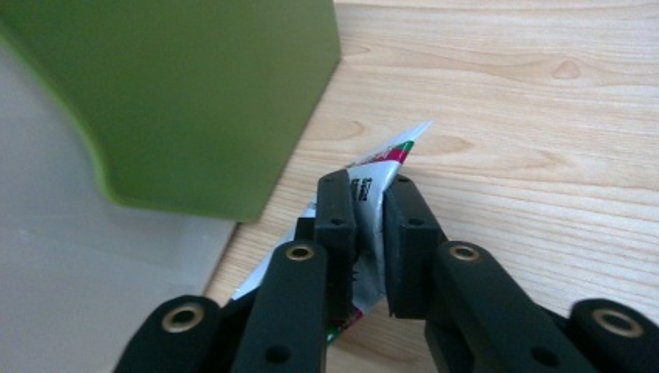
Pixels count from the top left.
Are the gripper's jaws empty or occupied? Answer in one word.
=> Occupied
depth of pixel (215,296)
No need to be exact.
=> 134 mm.
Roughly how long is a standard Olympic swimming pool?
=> 50 metres
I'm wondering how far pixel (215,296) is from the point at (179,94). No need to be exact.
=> 79 mm.
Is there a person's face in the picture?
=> No, there isn't.
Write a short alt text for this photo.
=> A black robotic gripper pinches a small, mostly white packet above a light wood-grain surface, beside a green and pale grey object.
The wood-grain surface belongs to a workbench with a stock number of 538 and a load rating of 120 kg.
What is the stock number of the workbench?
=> The workbench's stock number is 538.
